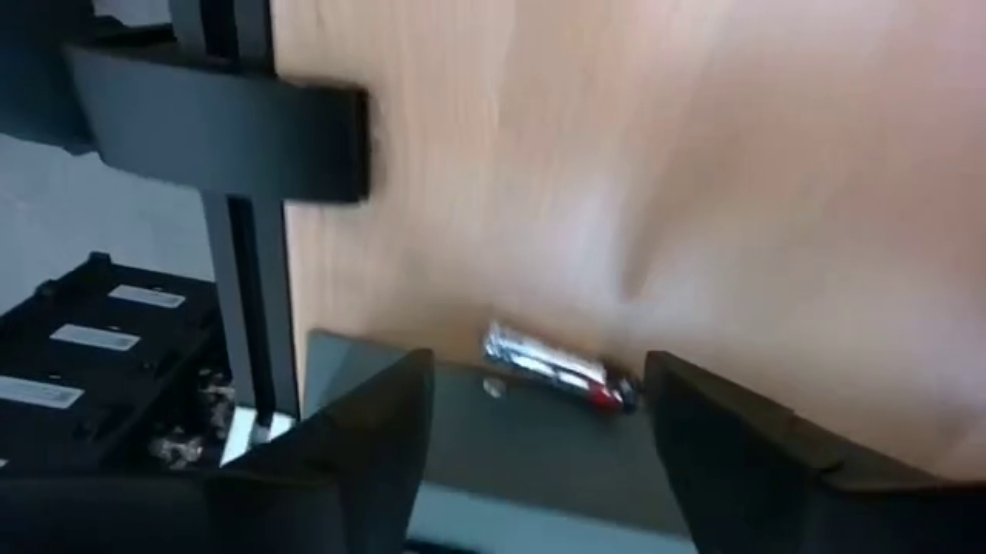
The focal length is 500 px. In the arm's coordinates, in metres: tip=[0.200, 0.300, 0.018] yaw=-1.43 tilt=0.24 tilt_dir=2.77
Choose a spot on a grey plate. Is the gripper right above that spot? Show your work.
Grey plate: pixel (509, 477)
Going straight down, the gripper lands at: (546, 325)
Offset right in the picture ~ -0.006 m
Offset up in the picture ~ -0.024 m
Picture right, in the arm's axes = (cos(yaw), sin(yaw)) = (cos(-1.43), sin(-1.43)) = (0.140, -0.990)
Picture up, in the arm's axes = (-sin(yaw), cos(yaw)) = (0.990, 0.140)
Move = offset right * picture right + offset up * picture up = -0.006 * (0.140, -0.990) + (-0.024) * (0.990, 0.140) = (-0.025, 0.003) m
New position = tip + move = (0.200, 0.300) + (-0.025, 0.003) = (0.175, 0.303) m
Distance to move = sqrt((-0.025)**2 + 0.003**2) = 0.025 m
Lined up (within 0.02 m)? 0.025 >= 0.02, so no
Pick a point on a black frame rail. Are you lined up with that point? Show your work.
Black frame rail: pixel (254, 231)
Going straight down, the gripper lands at: (546, 325)
Offset right in the picture ~ -0.067 m
Offset up in the picture ~ 0.024 m
Picture right, in the arm's axes = (cos(yaw), sin(yaw)) = (cos(-1.43), sin(-1.43)) = (0.140, -0.990)
Picture up, in the arm's axes = (-sin(yaw), cos(yaw)) = (0.990, 0.140)
Move = offset right * picture right + offset up * picture up = -0.067 * (0.140, -0.990) + 0.024 * (0.990, 0.140) = (0.014, 0.070) m
New position = tip + move = (0.200, 0.300) + (0.014, 0.070) = (0.214, 0.370) m
Distance to move = sqrt(0.014**2 + 0.070**2) = 0.071 m
Lined up (within 0.02 m)? 0.071 >= 0.02, so no
